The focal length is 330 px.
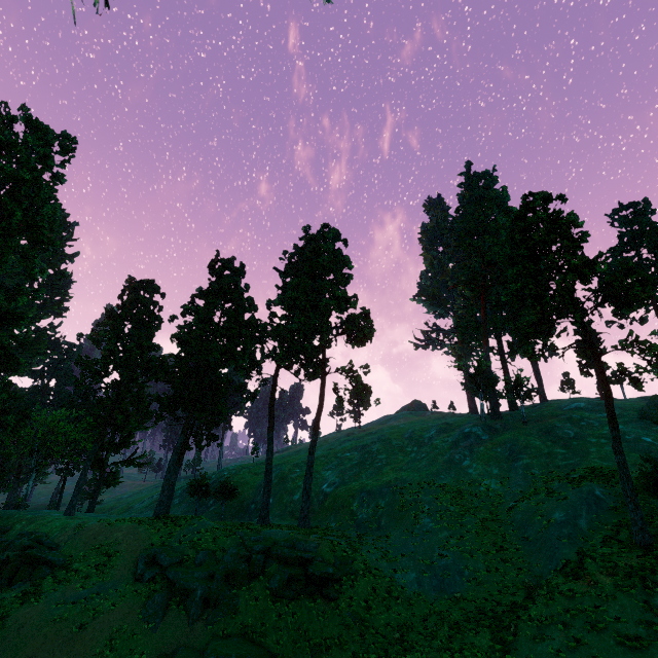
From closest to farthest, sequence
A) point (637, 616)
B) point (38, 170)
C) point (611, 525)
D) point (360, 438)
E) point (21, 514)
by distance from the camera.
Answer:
point (637, 616)
point (611, 525)
point (21, 514)
point (38, 170)
point (360, 438)

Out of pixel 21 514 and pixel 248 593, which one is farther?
pixel 21 514

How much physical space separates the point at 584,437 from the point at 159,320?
53041 mm

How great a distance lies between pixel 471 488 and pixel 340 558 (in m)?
16.0

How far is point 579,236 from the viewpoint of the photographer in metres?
23.0

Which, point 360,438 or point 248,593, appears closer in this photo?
point 248,593

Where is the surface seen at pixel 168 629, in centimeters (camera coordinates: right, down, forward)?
(-1002, 1872, 2048)

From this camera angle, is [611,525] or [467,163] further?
[467,163]

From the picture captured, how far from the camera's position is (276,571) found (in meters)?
22.4

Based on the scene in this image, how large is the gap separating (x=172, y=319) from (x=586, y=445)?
1855 inches

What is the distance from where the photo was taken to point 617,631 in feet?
45.8

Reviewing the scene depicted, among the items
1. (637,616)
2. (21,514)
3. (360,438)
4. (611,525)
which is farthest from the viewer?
(360,438)

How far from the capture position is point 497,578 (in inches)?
864

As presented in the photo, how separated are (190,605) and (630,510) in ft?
90.3

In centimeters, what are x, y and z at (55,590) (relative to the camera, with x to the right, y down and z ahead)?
(-1840, 1757, 2209)

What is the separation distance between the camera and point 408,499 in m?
32.9

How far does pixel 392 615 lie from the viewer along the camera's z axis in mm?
20906

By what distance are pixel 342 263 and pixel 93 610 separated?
3550 centimetres

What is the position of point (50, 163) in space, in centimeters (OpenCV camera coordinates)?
(-3733, -2215, 4416)

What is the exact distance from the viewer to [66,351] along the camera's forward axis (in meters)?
69.9

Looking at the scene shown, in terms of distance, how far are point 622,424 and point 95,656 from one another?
50.0 metres

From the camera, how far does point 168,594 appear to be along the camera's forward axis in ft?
72.4

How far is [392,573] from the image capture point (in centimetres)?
2392
